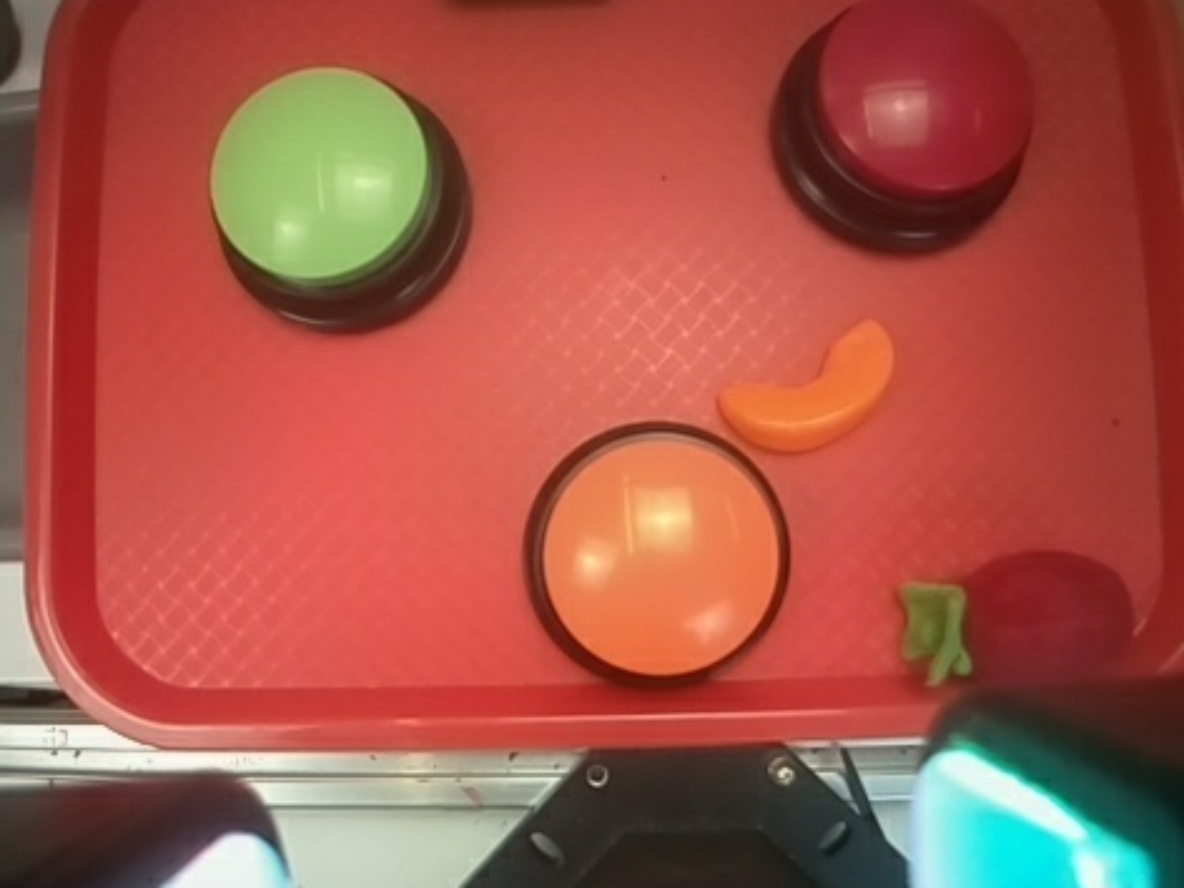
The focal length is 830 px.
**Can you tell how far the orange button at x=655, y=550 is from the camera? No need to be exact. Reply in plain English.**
That's 0.24 m.

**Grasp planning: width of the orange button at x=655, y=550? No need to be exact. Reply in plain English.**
0.08 m or so.

